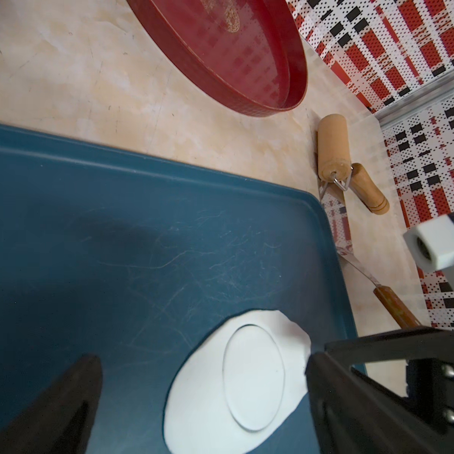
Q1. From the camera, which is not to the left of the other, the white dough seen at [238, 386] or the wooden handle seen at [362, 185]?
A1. the wooden handle

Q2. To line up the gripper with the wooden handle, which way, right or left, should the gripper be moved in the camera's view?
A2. right

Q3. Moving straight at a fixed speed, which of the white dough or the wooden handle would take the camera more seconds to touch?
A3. the wooden handle

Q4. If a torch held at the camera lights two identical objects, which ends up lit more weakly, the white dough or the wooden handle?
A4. the wooden handle

